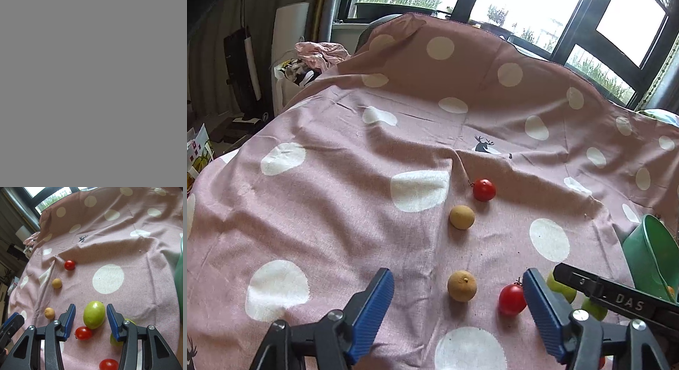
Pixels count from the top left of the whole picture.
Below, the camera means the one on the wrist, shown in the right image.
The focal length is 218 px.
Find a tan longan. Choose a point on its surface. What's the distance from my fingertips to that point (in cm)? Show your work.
Where the fingertips would meet: pixel (461, 272), depth ≈ 13.1 cm
Tan longan: pixel (462, 286), depth ≈ 17.3 cm
Forward = object depth − fingertip depth = 17.3 − 13.1 = 4.2 cm
Right of the fingertips ≈ 0.1 cm
Down from the fingertips ≈ 2.3 cm
Distance = √(forward² + right² + down²) = √(4.2² + 0.1² + 2.3²) = 4.8 cm
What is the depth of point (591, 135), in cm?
50.2
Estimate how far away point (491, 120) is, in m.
0.433
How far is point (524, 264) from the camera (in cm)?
23.7
